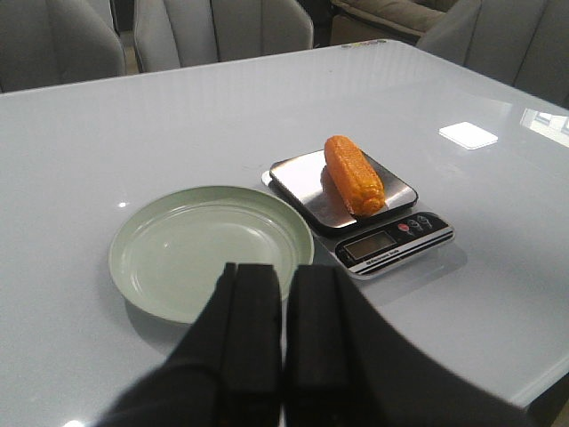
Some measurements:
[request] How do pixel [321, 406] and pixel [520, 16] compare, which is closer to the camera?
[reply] Pixel [321, 406]
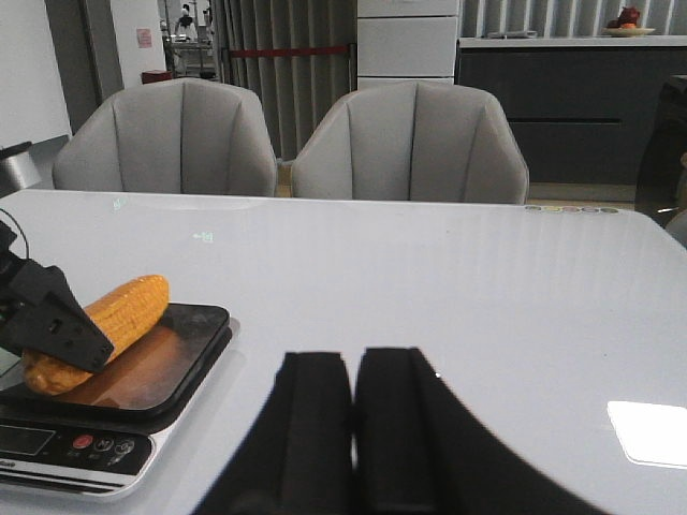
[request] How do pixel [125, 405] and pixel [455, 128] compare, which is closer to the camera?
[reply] Pixel [125, 405]
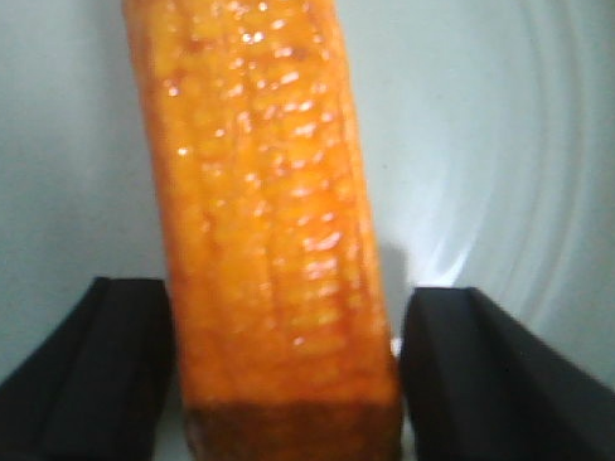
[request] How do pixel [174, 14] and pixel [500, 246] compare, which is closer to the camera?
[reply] Pixel [174, 14]
